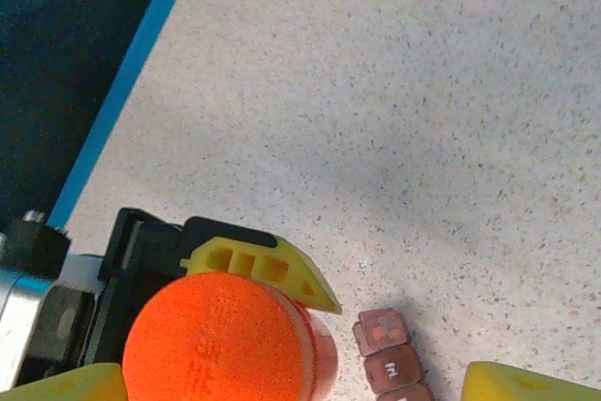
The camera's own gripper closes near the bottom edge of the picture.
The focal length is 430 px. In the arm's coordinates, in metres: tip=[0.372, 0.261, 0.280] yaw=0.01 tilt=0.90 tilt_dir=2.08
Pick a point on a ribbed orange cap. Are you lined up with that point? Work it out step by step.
Ribbed orange cap: pixel (213, 357)
Spot straight below the gripper: (486, 362)
Gap right in the image ≈ -0.024 m
Gap up in the image ≈ 0.005 m
Image right, in the arm's axes = (cos(yaw), sin(yaw)) = (cos(0.01), sin(0.01)) = (1.000, 0.010)
Image up, in the arm's axes = (-sin(yaw), cos(yaw)) = (-0.010, 1.000)
Move = gap right × image right + gap up × image up = -0.024 × (1.000, 0.010) + 0.005 × (-0.010, 1.000) = (-0.024, 0.005) m
Goal = tip + move = (0.372, 0.261) + (-0.024, 0.005) = (0.348, 0.266) m
Length of the move = √((-0.024)² + 0.005²) = 0.025 m
Lined up (within 0.02 m)? 0.025 ≥ 0.02, so no
